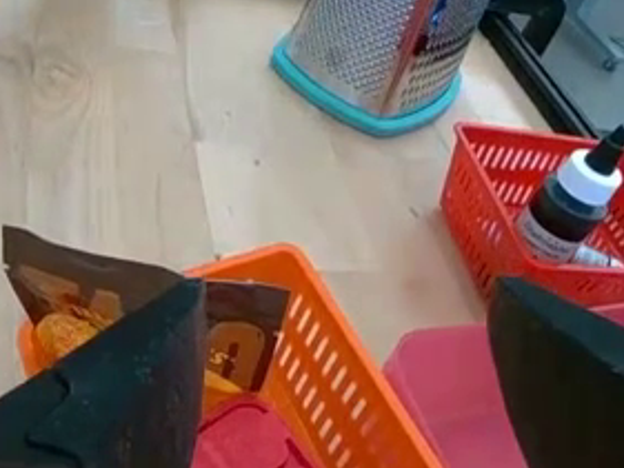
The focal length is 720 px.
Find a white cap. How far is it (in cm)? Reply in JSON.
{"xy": [591, 187], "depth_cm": 34.7}
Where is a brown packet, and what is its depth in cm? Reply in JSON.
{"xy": [67, 280], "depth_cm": 19.7}
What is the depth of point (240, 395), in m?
0.216
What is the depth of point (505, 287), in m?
0.102
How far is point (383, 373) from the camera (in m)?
0.285
